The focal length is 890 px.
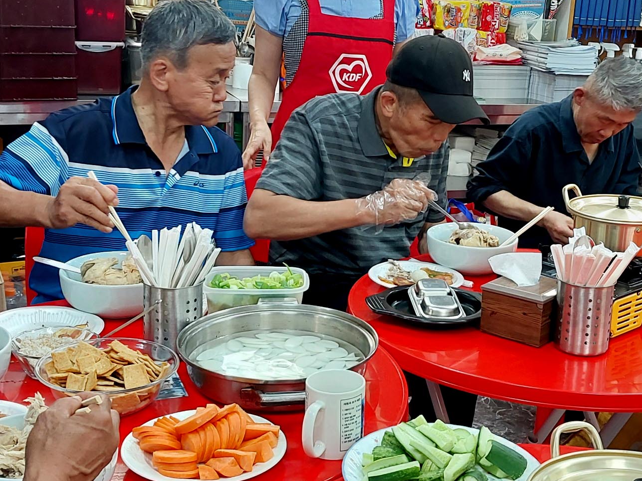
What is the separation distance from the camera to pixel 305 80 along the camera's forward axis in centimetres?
391

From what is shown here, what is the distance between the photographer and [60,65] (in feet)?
14.3

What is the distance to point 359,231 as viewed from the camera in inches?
108

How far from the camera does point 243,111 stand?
4665mm

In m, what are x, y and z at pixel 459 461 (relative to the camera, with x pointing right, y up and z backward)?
(0.22, -0.35, -1.38)

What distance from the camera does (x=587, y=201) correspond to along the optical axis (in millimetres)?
2410

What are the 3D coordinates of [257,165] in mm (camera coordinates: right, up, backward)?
(-258, 306, -3716)

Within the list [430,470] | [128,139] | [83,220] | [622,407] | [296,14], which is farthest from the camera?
[296,14]

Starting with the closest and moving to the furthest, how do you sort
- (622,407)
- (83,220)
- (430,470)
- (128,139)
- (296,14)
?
1. (430,470)
2. (622,407)
3. (83,220)
4. (128,139)
5. (296,14)

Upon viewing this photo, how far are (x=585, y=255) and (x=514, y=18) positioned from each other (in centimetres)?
439

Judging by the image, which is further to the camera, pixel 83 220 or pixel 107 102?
pixel 107 102

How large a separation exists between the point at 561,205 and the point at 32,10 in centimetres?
256

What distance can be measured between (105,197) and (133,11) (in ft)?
9.86

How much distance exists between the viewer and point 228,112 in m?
4.62

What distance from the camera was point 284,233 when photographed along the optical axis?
2.54 m

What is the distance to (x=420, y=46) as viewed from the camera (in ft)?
8.14

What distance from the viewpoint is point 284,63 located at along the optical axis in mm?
4028

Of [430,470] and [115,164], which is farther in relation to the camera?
[115,164]

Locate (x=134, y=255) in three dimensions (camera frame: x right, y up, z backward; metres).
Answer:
(-0.38, -0.03, -1.83)

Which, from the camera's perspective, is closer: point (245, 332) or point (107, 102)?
point (245, 332)

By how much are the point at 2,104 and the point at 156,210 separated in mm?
2103

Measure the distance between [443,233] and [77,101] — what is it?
101 inches

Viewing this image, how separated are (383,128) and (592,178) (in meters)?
1.03
